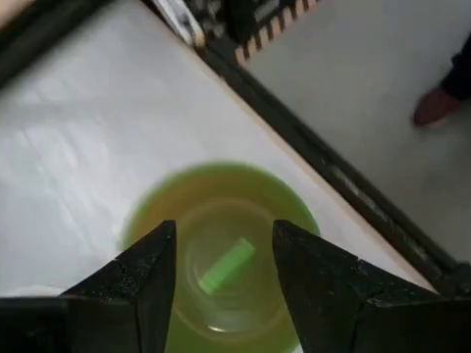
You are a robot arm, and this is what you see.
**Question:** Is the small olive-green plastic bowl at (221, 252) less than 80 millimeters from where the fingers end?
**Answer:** no

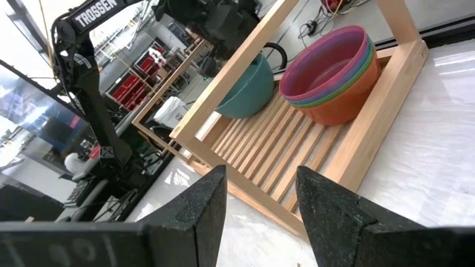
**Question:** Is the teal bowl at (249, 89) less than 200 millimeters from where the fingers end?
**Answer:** no

